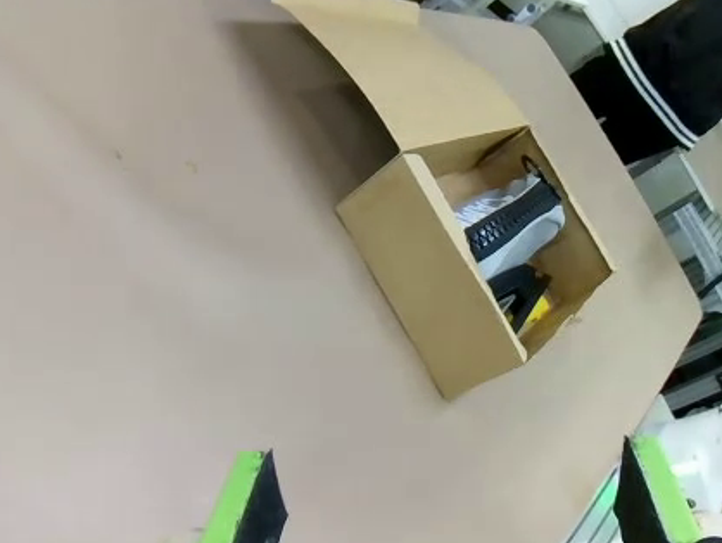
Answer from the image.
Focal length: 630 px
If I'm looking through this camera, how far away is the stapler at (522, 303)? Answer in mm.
576 millimetres.

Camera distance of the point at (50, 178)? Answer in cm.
36.2 centimetres.

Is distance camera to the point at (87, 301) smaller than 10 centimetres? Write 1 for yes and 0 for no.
0

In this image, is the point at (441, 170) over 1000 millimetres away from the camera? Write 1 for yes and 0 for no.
0

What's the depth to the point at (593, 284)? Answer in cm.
62.0 centimetres.

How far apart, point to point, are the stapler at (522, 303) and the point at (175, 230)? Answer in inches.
13.0 inches.

